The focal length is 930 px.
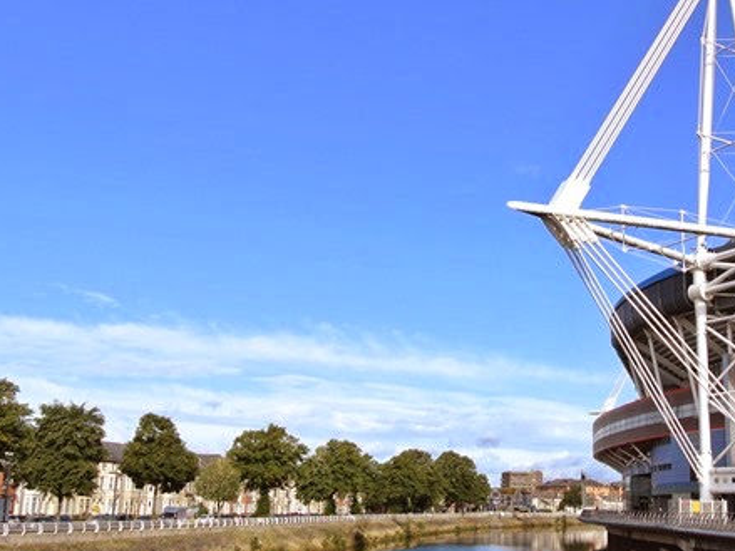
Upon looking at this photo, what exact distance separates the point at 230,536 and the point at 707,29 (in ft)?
173

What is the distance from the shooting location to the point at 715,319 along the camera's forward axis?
2568 inches

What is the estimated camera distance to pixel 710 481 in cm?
6295

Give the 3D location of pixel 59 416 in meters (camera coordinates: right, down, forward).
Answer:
(-21.78, 10.02, 68.07)

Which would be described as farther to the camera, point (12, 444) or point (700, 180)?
point (700, 180)

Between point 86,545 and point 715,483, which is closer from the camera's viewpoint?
point 86,545

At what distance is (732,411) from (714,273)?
10.4 metres

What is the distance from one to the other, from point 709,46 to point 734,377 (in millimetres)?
25446

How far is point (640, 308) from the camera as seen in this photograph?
6822 cm

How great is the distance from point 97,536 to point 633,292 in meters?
37.9

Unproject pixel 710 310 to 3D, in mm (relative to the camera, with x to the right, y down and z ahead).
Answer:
(26361, 2692, 69471)

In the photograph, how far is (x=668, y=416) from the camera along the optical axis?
2695 inches

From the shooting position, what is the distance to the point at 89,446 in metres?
68.8

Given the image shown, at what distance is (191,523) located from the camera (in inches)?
2940

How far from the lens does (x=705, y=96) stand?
67285 millimetres

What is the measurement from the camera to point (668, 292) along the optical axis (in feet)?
241

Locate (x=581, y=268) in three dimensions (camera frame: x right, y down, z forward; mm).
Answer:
(14417, -454, 61544)

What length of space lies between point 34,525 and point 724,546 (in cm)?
3887

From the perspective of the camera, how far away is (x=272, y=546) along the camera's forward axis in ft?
255

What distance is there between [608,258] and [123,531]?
3618 centimetres

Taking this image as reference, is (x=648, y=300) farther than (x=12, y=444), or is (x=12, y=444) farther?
(x=648, y=300)
